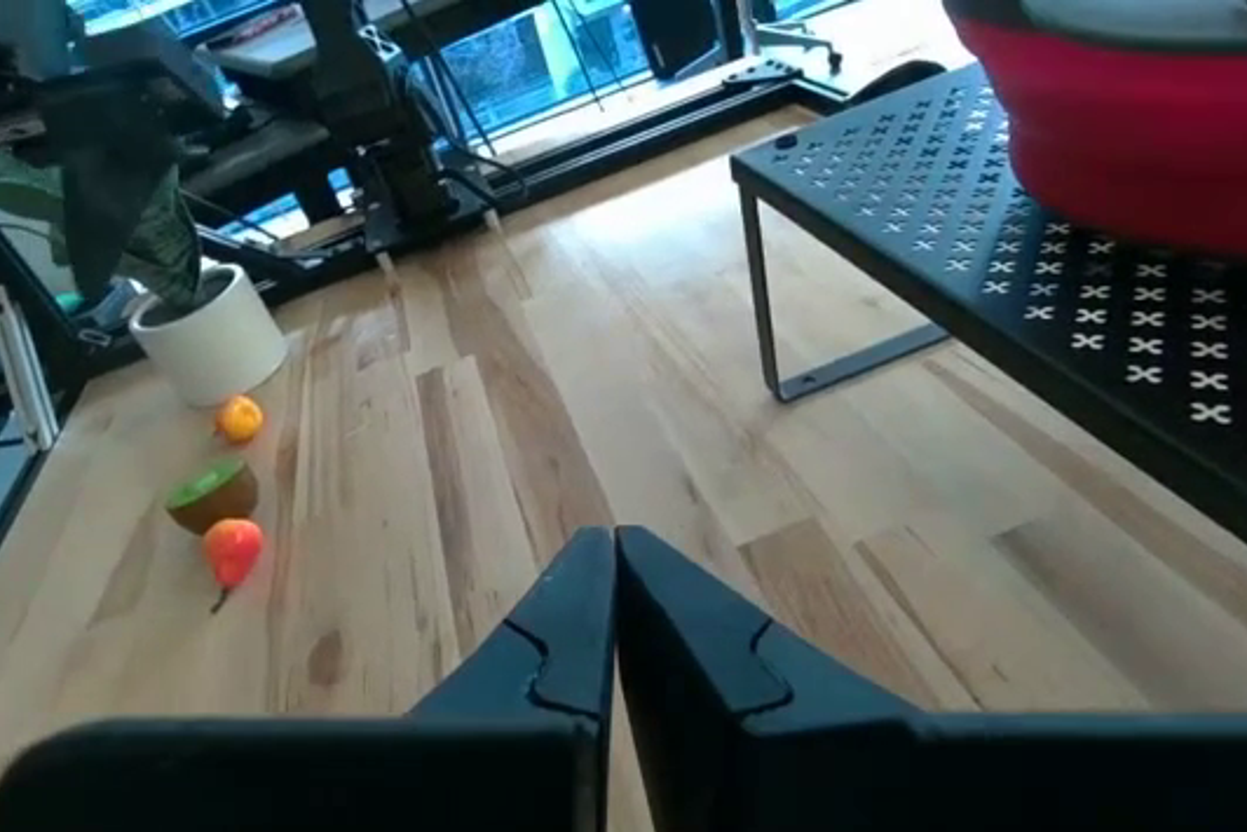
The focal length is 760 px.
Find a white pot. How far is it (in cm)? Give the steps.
Pixel: (214, 350)
Opposite edges: (159, 368), (264, 306)
Apparent size = √((264 − 159)² + (368 − 306)²) = 122 px
Physical size ≈ 9.2 cm
Depth = focal length × physical size / apparent size = 760 × 9.2 / 122 = 57.3 cm
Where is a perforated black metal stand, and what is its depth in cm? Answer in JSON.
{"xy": [854, 364], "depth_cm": 40.8}
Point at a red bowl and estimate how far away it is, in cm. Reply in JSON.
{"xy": [1147, 130], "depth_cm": 16.2}
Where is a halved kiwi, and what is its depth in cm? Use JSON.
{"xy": [214, 495], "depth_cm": 43.7}
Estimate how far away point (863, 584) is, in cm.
30.5
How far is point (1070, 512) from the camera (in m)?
0.302
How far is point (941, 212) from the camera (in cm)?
24.6
